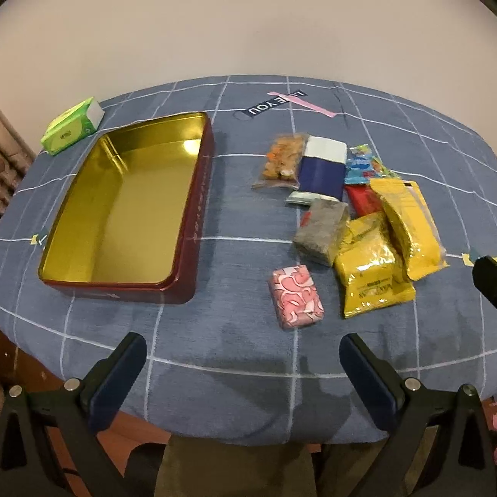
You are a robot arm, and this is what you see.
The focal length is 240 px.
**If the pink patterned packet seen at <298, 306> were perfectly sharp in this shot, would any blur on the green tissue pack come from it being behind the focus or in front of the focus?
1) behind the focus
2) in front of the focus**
1

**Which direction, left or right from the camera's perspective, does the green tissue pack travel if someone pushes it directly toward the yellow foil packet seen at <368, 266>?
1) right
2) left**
1

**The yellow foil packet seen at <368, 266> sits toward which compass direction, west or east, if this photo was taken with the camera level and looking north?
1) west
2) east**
2

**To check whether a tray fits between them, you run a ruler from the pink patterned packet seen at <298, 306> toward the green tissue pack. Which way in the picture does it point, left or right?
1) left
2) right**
1

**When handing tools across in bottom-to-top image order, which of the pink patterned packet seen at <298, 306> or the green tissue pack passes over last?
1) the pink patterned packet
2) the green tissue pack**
2

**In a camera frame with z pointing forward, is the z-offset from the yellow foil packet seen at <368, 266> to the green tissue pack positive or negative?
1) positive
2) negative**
1

